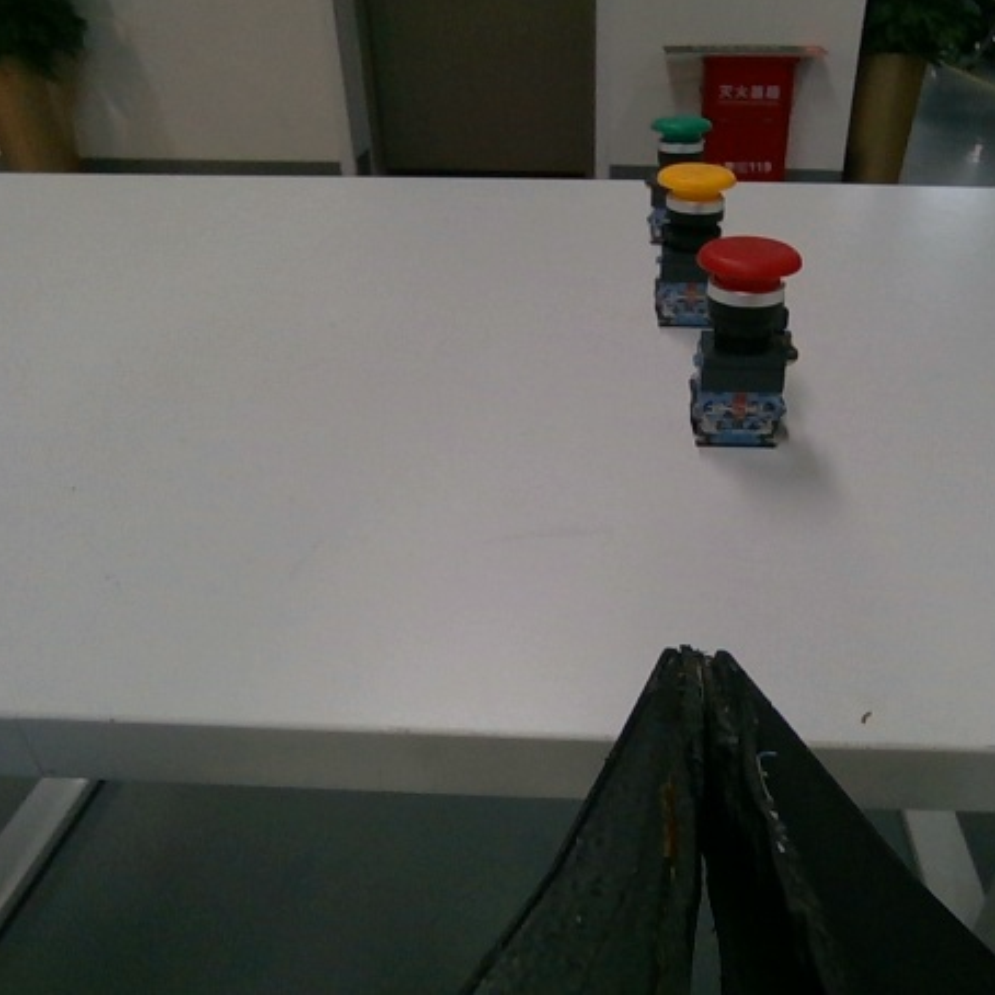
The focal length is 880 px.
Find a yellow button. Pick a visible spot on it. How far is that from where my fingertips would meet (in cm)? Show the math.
Where the fingertips would meet: pixel (674, 676), depth: about 10.0 cm
Yellow button: pixel (695, 183), depth: about 42.5 cm
Ahead = object depth - fingertip depth = 42.5 - 10.0 = 32.5 cm
Right of the fingertips: about 3.6 cm
Down from the fingertips: about -16.8 cm
Distance = sqrt(ahead^2 + right^2 + down^2) = sqrt(32.5^2 + 3.6^2 + (-16.8)^2) = 36.8 cm
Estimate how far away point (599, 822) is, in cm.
7.1
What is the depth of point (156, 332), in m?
0.456
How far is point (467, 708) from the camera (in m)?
0.237
